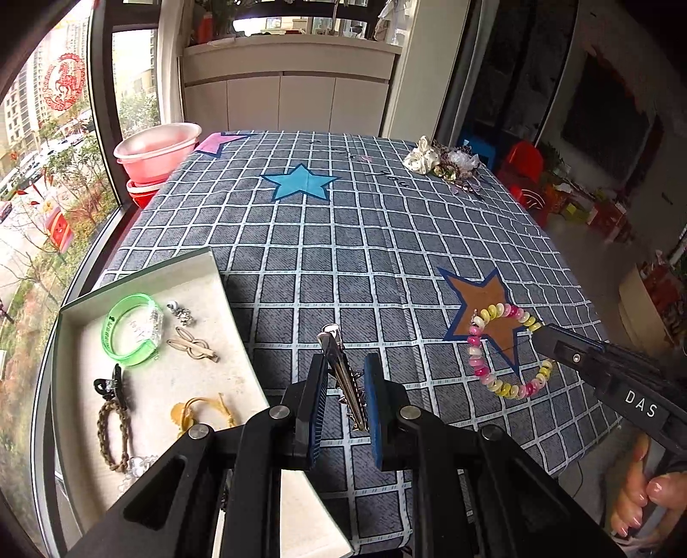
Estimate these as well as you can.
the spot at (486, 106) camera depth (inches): 52.2
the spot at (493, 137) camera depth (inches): 58.0
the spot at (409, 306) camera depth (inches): 10.7
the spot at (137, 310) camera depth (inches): 8.4
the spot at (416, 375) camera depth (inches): 8.9
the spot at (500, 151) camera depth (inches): 54.9
